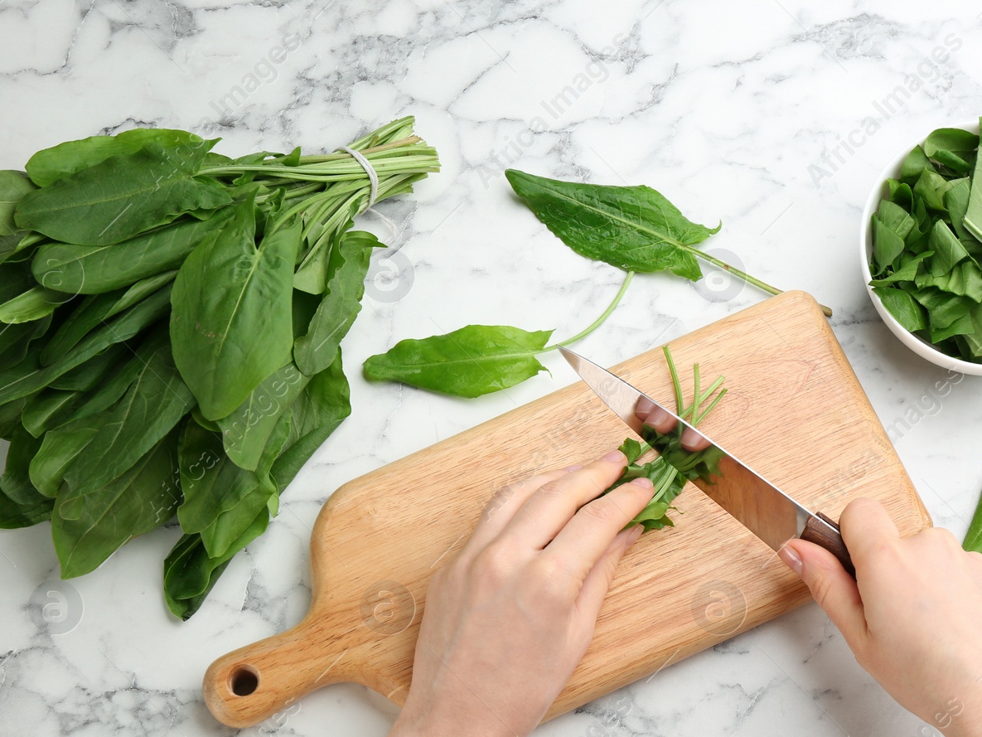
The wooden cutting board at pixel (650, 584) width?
Around 16.1 cm
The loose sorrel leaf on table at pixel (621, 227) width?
Around 4.8 cm
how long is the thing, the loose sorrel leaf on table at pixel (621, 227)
Around 20.3 cm
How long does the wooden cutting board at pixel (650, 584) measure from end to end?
Around 39.2 cm
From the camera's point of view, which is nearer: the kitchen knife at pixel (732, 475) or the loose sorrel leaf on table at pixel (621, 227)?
The kitchen knife
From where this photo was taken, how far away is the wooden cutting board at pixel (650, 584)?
Around 57.2 cm
